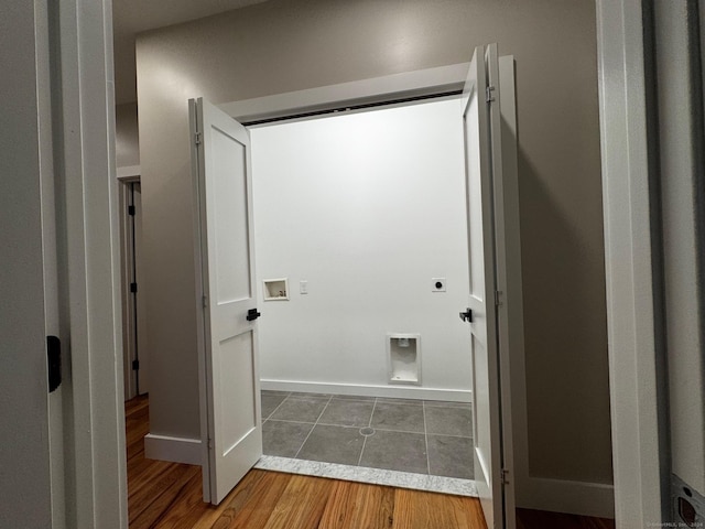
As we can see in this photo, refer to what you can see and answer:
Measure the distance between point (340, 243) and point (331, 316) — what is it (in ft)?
2.45

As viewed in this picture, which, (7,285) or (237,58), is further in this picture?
(237,58)

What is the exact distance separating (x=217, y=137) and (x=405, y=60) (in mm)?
1120

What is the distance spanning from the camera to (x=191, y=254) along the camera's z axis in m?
1.89

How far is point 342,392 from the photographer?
2863 millimetres

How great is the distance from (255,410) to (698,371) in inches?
80.1

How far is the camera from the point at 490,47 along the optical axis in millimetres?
1146

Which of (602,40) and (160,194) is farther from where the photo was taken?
(160,194)

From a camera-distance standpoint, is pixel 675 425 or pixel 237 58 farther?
pixel 237 58

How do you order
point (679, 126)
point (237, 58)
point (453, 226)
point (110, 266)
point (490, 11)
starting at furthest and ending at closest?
1. point (453, 226)
2. point (237, 58)
3. point (490, 11)
4. point (110, 266)
5. point (679, 126)

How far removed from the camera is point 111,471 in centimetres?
53

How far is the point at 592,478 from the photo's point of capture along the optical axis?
142cm

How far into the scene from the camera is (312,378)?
2.96 meters

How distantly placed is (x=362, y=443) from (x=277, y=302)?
160cm

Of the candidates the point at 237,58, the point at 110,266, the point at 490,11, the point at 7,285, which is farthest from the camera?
the point at 237,58

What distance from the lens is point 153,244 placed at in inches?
76.5

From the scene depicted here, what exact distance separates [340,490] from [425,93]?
2.19 meters

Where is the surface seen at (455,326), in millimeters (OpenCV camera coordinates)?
(933, 564, 2645)

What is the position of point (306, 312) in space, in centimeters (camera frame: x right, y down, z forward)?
(-47, 49, 299)

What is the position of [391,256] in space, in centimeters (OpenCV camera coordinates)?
(38, -8, 280)

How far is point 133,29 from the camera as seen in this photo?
194 cm

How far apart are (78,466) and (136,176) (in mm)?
2938

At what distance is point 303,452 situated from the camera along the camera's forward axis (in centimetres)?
192
